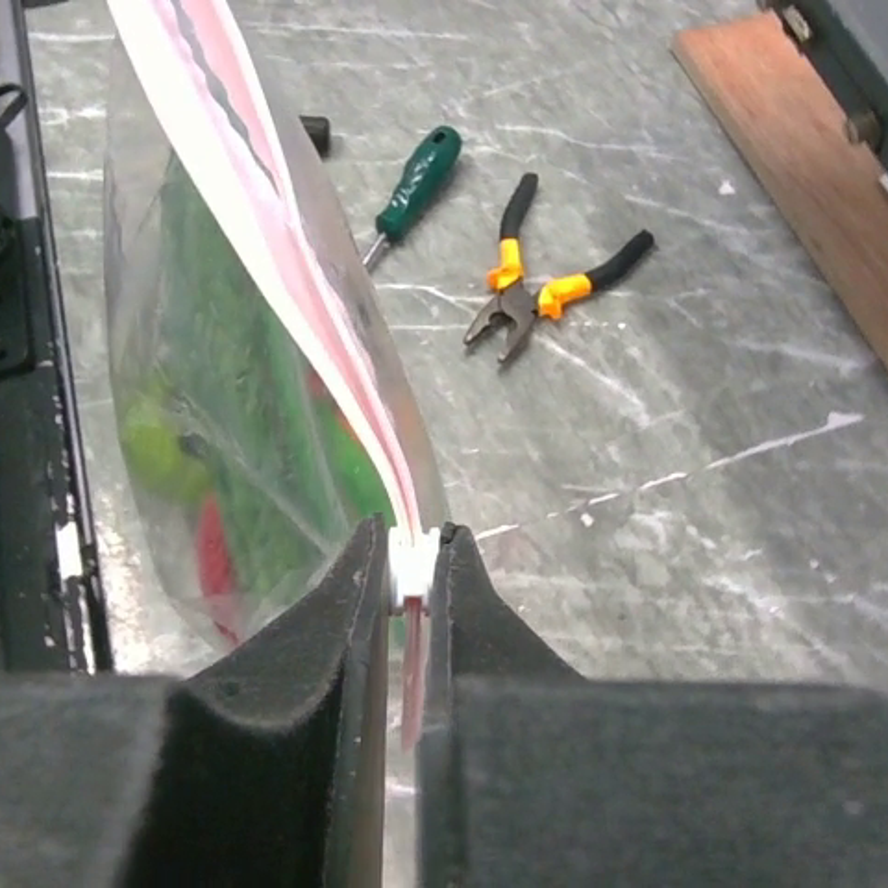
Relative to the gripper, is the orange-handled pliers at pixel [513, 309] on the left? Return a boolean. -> False
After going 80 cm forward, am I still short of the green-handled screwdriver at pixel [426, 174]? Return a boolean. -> False
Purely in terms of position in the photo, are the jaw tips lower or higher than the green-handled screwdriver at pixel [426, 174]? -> Lower.
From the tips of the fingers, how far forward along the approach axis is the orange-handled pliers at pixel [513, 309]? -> About 28.7 cm.
